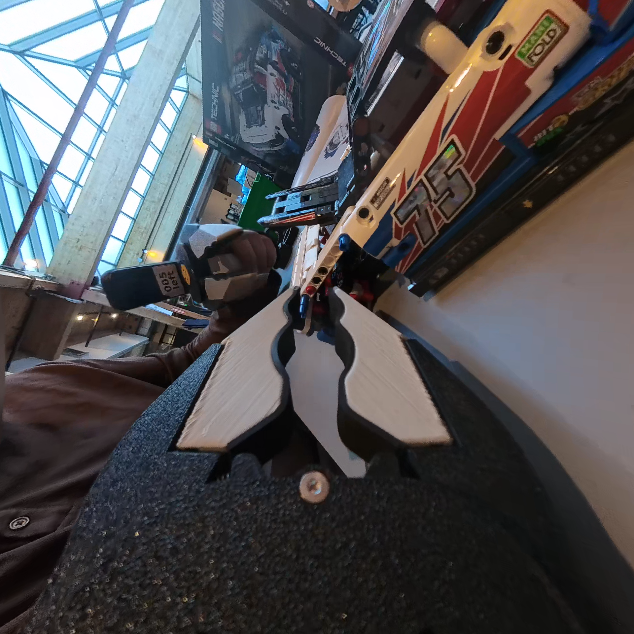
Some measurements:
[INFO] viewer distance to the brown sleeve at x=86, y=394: 339 millimeters
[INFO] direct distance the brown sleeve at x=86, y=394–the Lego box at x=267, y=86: 604 millimeters
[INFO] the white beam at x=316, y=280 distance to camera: 158 millimeters
